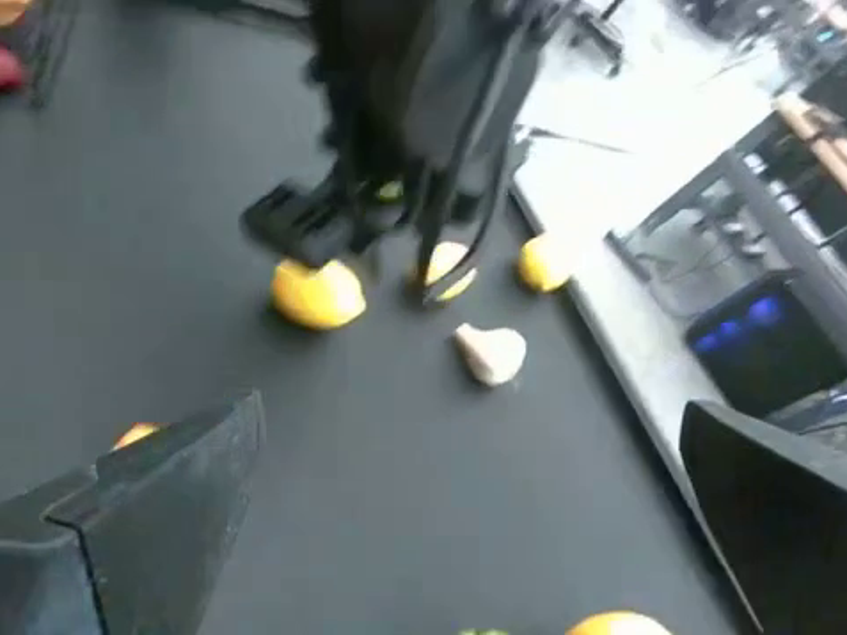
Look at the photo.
<question>If a detector's box slid from the yellow lemon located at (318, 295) onto the garlic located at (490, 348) by mistake, did it slide right or left? Return JSON.</question>
<answer>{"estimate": "right"}</answer>
<question>Which direction, right or left from the camera's perspective, does the garlic travel if someone pushes it directly away from the yellow lemon? Return JSON.</question>
<answer>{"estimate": "right"}</answer>
